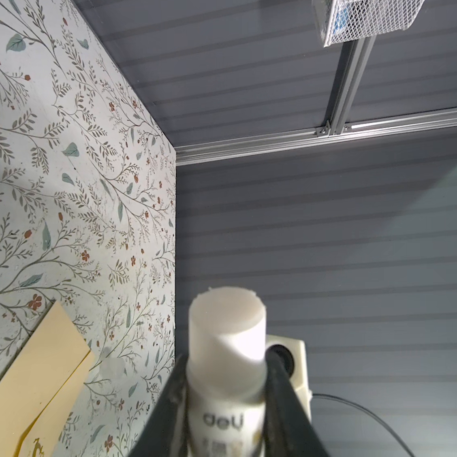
<question>Shifting the envelope located at (16, 427) which way, right or left in the camera view, would widen the horizontal gap between it and the small translucent cap located at (227, 314)?</question>
<answer>left</answer>
<question>From the camera's viewpoint, would 'go left of the small translucent cap located at (227, 314)' be a good hint for finding the envelope located at (16, 427)?</question>
<answer>yes</answer>
<question>In a depth map where nearer surfaces are rendered brighter, which of the envelope located at (16, 427) or the small translucent cap located at (227, 314) would appear brighter?</question>
<answer>the small translucent cap</answer>
